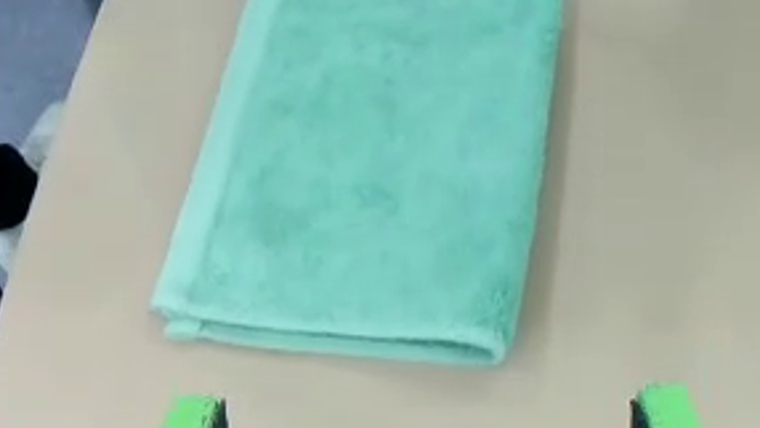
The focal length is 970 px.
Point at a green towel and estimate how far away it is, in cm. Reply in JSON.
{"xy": [365, 184], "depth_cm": 45.4}
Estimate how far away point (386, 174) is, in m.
0.456
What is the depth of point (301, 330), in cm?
42.2
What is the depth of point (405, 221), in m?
0.442
